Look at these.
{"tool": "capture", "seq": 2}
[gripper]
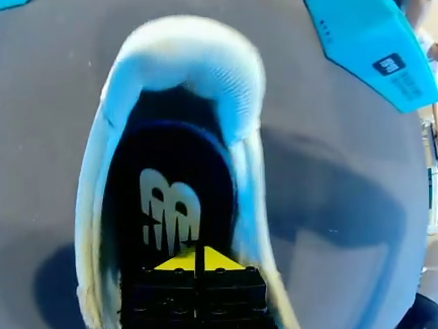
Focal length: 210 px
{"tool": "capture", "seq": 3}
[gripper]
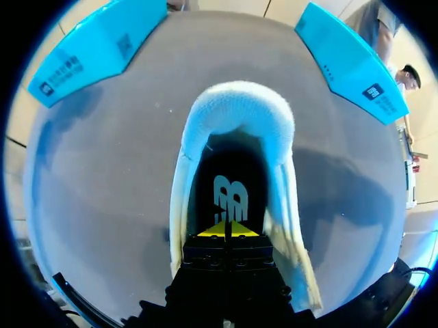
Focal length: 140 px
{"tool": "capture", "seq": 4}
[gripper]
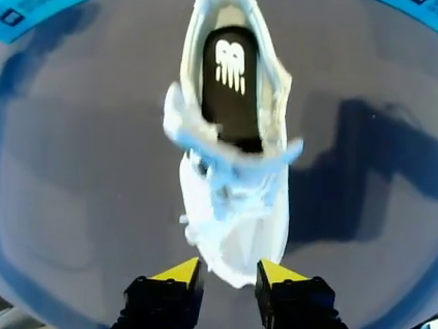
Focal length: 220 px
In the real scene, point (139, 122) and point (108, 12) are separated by 0.219 m, point to point.
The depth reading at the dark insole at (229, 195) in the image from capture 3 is 0.114 m.
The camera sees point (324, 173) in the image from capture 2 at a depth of 0.221 m.
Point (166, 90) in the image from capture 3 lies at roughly 0.166 m from the camera.
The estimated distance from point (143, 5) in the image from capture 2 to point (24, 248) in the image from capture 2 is 0.249 m.
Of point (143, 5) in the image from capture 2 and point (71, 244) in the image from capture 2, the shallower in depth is point (71, 244) in the image from capture 2.
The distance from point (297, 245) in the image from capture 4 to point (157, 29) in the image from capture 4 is 0.338 m.
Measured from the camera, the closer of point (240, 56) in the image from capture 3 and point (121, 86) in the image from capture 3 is point (121, 86) in the image from capture 3.
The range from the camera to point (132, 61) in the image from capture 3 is 0.168 m.
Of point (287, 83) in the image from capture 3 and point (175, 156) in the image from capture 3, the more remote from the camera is point (287, 83) in the image from capture 3.
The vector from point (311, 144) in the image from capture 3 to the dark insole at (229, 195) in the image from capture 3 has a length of 0.147 m.
